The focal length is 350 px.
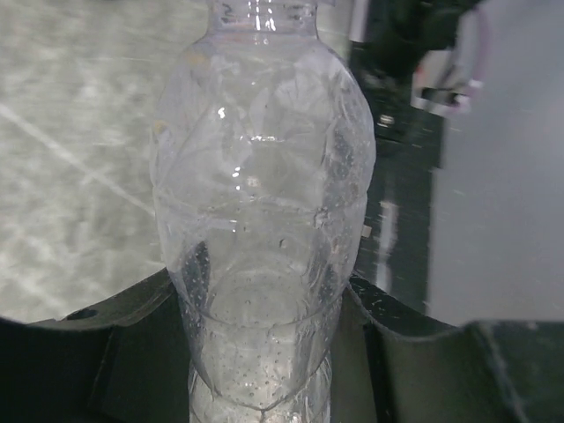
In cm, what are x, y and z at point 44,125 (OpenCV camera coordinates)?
(-21.7, -8.1, 31.3)

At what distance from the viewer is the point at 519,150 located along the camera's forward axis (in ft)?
1.338

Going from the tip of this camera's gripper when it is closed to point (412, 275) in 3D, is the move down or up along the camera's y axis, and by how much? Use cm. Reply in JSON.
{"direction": "down", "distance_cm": 4.3}

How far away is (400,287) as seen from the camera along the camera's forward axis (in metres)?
0.334

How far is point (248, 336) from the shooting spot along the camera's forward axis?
7.6 centimetres

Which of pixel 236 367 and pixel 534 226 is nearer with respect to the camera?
pixel 236 367

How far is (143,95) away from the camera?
0.338 meters

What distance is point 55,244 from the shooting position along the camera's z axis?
0.949 ft

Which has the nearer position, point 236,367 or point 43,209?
point 236,367

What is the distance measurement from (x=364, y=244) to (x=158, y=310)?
0.276 metres

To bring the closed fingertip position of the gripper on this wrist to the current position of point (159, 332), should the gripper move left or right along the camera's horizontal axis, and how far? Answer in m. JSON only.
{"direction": "left", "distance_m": 0.026}

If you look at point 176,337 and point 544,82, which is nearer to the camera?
point 176,337

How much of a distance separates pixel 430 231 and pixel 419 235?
0.045ft

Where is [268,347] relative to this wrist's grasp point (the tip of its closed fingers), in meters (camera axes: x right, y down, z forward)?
(0.003, 0.012, -0.073)

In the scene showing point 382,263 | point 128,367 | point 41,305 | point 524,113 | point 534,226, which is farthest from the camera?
point 524,113

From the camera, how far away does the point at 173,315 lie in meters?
0.100

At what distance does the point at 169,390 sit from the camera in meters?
0.099

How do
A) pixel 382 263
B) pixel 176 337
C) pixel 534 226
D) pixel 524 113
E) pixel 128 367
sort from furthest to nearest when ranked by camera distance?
pixel 524 113 > pixel 534 226 > pixel 382 263 > pixel 176 337 > pixel 128 367

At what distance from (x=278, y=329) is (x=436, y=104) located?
401 millimetres

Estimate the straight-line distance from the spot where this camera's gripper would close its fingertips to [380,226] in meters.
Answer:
0.224

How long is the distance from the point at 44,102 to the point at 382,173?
1.103 ft

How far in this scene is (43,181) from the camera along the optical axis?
0.300 meters

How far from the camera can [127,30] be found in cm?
35.3

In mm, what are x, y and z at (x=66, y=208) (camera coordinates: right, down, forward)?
(-187, -5, 298)

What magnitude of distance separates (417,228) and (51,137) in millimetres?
362

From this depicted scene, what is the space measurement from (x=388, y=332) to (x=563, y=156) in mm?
492

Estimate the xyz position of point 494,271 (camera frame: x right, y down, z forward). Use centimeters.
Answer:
(22.6, 6.1, 36.0)
